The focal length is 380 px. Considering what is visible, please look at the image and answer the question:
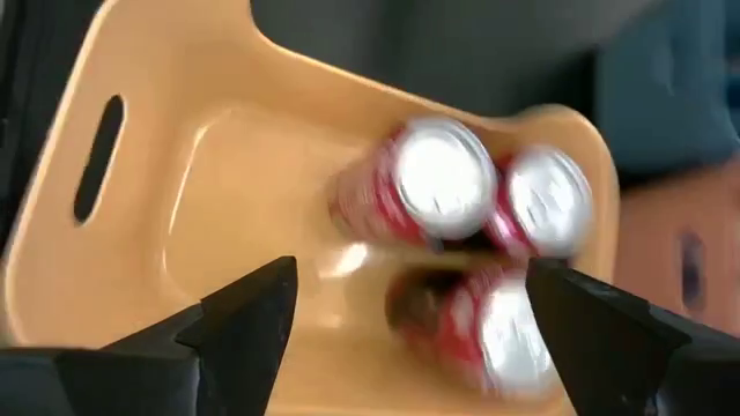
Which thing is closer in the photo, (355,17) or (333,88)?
(333,88)

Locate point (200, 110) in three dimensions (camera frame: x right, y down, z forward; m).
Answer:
(-0.116, -0.067, 0.249)

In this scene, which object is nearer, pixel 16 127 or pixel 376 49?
pixel 16 127

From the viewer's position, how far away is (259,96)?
0.808 ft

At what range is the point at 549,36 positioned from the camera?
1.257ft

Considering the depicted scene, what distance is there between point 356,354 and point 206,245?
0.413ft

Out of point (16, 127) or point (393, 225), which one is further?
point (16, 127)

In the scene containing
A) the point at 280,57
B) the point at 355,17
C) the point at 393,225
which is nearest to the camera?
the point at 393,225

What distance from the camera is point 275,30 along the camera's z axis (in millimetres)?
284

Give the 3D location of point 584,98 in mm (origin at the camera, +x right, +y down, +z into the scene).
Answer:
(220, -117, 392)

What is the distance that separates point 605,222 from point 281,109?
8.56 inches

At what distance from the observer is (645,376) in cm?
6.4

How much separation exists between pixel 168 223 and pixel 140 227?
1.6 cm

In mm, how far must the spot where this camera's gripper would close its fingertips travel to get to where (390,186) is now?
67

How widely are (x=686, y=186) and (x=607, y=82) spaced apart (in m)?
0.124

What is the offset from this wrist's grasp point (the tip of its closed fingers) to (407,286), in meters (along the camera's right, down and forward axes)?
(0.014, 0.040, 0.181)

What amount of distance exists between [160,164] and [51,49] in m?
0.097

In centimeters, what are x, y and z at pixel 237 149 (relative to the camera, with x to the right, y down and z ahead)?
(-9.7, -4.3, 26.4)

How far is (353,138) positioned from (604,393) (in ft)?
0.791

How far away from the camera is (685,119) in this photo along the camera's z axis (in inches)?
11.45

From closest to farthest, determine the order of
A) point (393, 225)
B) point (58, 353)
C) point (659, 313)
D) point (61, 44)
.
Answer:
1. point (58, 353)
2. point (659, 313)
3. point (393, 225)
4. point (61, 44)

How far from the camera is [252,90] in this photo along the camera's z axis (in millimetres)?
241

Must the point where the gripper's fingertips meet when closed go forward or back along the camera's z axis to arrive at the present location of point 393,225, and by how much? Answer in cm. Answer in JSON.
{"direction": "forward", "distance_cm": 7.0}

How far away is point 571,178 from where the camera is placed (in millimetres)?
193

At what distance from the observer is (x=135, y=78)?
0.179 metres

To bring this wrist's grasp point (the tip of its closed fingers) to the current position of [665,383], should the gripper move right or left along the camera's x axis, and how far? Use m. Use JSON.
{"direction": "right", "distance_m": 0.037}

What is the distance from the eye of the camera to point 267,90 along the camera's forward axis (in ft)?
0.784
